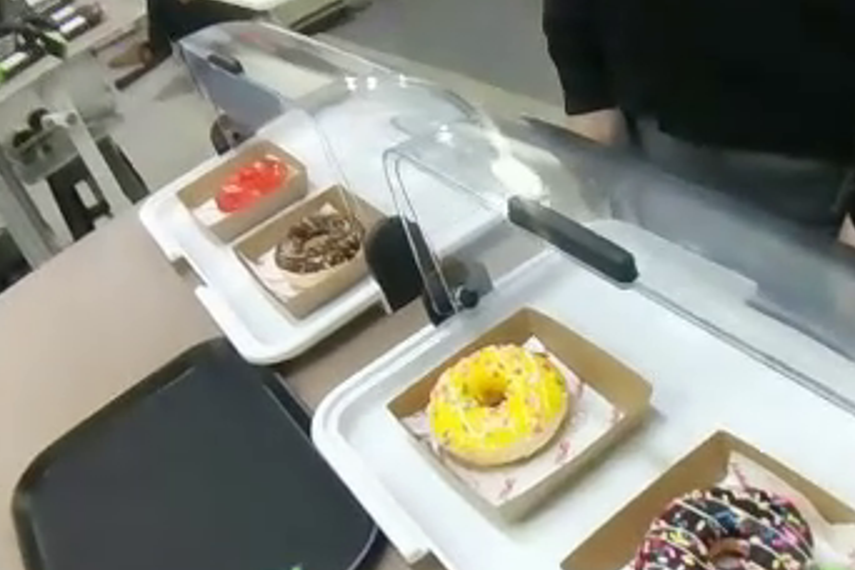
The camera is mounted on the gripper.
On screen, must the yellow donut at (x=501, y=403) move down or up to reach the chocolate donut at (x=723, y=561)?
down
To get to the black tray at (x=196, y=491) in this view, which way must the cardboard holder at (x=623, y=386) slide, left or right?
left
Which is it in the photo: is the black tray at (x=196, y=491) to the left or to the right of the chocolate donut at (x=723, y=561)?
left
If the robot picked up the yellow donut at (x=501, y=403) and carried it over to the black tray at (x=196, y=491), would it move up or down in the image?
down
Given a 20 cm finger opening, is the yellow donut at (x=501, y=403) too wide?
no
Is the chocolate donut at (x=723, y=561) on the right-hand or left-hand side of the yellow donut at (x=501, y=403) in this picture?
right
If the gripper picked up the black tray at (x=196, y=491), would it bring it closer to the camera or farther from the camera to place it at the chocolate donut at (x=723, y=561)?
closer
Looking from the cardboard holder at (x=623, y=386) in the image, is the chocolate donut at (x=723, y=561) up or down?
down
